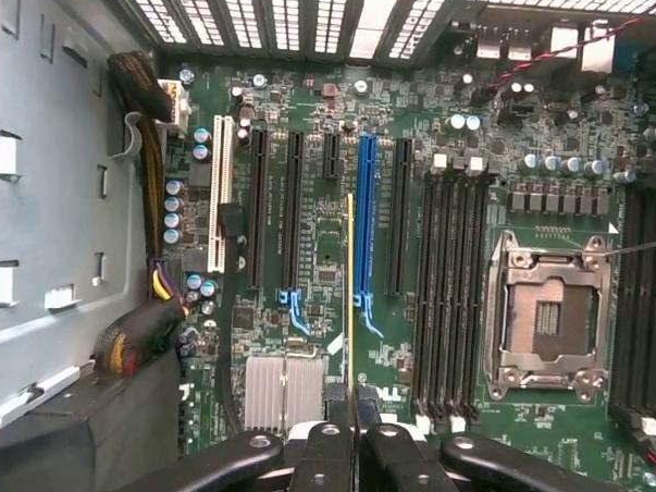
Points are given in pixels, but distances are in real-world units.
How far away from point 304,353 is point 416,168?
0.127 metres

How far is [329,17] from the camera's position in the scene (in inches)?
7.88

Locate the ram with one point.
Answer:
[351, 314]

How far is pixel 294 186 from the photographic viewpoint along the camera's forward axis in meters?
0.239

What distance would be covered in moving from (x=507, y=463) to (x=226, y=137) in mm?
200

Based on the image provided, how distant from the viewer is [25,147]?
133mm

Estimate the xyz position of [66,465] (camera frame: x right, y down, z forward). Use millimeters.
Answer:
(-80, 67, 127)

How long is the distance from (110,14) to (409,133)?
0.162 m

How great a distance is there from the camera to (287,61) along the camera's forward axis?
0.249 meters

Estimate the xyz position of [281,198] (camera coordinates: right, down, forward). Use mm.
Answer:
(-27, -27, 250)

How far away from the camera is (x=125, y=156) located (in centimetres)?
20.2

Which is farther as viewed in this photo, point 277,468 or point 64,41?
point 64,41

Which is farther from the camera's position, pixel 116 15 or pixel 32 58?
pixel 116 15

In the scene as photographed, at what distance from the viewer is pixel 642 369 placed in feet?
0.866

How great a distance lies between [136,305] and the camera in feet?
0.752

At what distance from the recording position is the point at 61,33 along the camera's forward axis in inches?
5.90

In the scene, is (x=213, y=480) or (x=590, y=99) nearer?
(x=213, y=480)

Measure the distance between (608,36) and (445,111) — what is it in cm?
8.9
